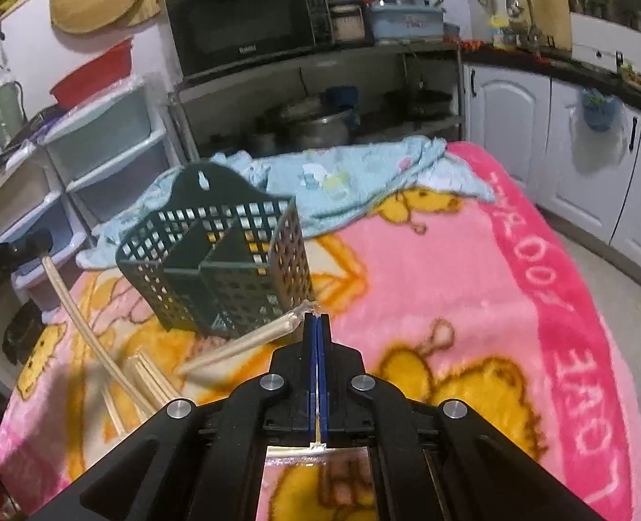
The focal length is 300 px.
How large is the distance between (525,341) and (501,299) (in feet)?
0.170

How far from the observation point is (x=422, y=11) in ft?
2.671

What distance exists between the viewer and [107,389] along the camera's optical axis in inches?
9.77

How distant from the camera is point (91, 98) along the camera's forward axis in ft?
1.602

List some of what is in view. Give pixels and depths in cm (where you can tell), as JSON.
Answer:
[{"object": "black microwave", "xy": [241, 19], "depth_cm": 55.6}, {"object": "dark green basket", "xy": [217, 262]}, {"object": "fuzzy blanket", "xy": [439, 271], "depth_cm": 30.3}]

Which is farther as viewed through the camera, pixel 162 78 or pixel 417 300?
pixel 162 78

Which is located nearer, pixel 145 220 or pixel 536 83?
pixel 145 220

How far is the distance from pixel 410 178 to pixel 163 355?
424 millimetres

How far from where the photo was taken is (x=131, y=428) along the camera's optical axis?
0.694 ft

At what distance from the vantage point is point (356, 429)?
0.215 feet

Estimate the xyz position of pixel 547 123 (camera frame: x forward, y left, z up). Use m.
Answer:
(0.812, -0.899, 0.524)

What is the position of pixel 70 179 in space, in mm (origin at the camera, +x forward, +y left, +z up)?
(582, 701, 219)

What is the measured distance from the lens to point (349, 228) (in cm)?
39.0

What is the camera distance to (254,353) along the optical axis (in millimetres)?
269

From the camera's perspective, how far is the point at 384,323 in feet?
0.875

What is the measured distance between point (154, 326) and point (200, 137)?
2.971 feet

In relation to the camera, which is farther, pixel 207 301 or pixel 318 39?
pixel 318 39

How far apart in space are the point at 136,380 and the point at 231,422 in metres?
0.277
